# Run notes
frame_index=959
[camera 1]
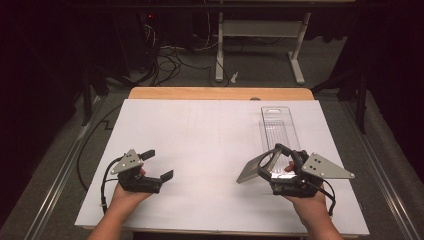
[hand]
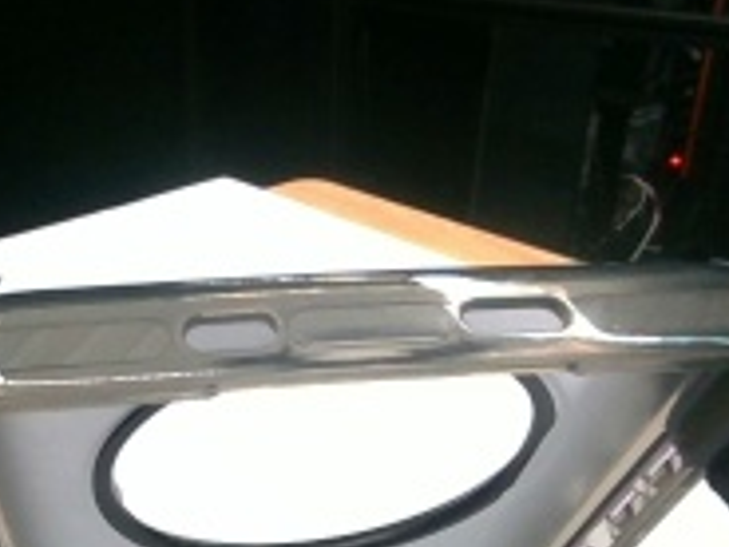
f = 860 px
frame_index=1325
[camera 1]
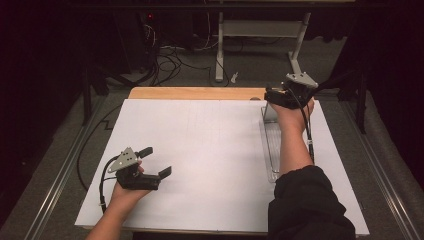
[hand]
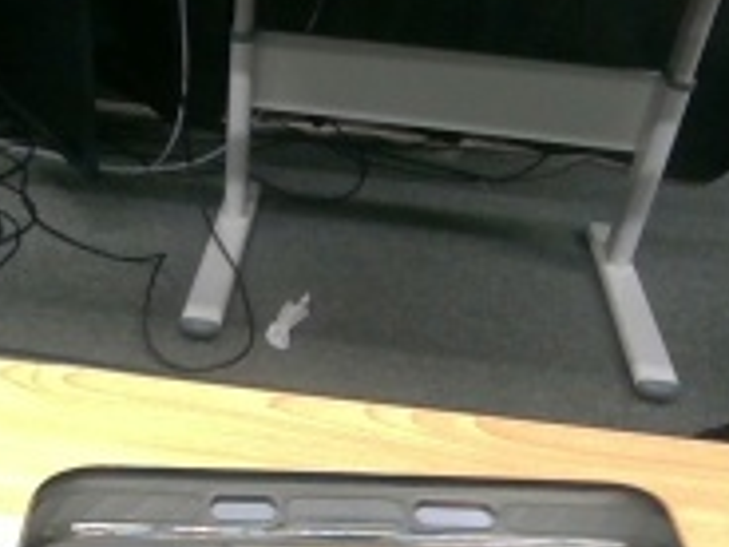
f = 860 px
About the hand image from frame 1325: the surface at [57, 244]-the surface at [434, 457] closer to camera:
the surface at [434, 457]
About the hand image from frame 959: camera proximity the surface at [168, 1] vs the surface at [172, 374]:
the surface at [172, 374]
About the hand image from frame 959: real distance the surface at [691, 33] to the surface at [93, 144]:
0.86m
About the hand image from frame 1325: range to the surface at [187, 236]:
1.70m
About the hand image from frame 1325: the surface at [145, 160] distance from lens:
1.94m
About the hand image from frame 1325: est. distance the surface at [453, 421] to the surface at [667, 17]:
1.58m
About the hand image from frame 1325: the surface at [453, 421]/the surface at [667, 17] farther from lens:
the surface at [667, 17]
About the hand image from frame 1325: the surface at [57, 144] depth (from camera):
1.69m
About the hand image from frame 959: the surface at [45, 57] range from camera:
1.19m
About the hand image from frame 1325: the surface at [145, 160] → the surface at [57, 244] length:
0.38m
